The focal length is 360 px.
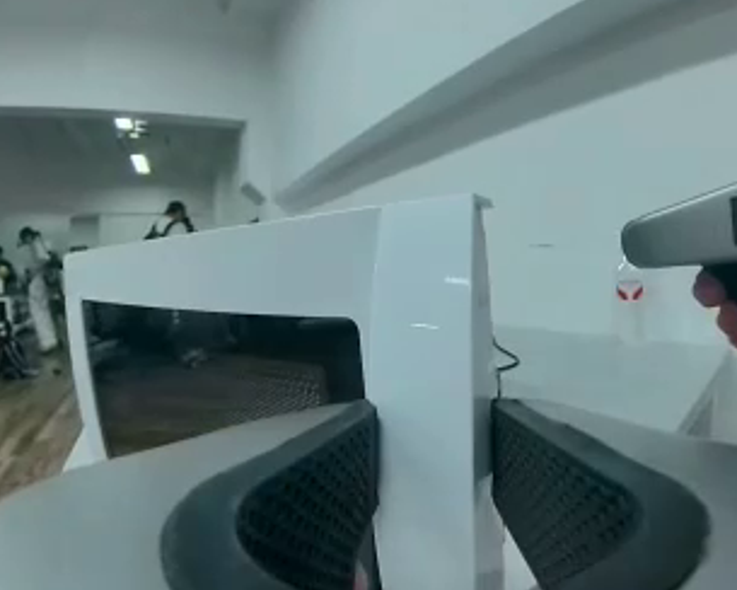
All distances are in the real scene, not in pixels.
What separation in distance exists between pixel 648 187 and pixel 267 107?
9.187 feet

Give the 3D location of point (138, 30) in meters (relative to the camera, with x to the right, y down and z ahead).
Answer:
(-1.822, -1.862, 2.140)

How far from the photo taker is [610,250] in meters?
0.708

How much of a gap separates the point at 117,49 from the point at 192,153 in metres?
2.619

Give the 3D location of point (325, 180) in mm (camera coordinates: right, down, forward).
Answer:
(-267, -662, 2078)

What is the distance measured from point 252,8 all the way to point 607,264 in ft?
10.293

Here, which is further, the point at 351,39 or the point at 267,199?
the point at 267,199

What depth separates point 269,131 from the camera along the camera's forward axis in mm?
2649

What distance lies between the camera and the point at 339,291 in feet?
0.348

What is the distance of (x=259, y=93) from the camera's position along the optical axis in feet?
8.578

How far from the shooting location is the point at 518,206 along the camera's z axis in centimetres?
92.7

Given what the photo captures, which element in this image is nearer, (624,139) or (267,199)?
(624,139)

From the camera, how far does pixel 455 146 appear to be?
43.79 inches

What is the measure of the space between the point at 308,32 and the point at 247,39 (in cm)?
104.4

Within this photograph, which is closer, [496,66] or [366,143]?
[496,66]

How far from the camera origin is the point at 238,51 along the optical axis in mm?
2488

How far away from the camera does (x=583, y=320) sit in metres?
0.800
